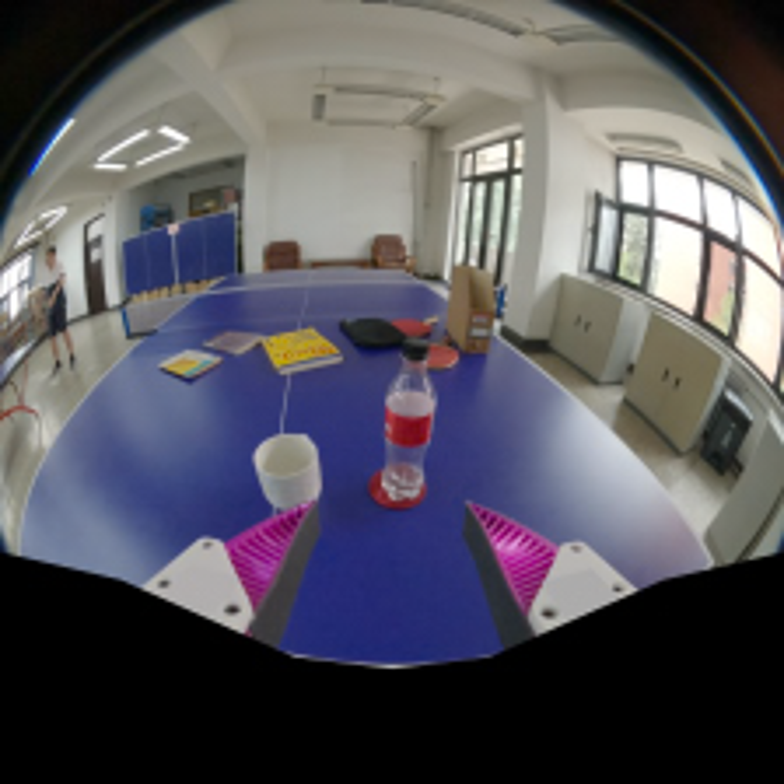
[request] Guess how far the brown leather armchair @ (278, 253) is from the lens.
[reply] 520.5 cm or so.
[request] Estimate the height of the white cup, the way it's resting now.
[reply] It stands 8.9 cm high.
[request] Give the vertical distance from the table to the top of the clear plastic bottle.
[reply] It reaches 23.8 cm.
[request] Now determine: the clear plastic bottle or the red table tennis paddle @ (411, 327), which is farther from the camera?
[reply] The more distant is the red table tennis paddle.
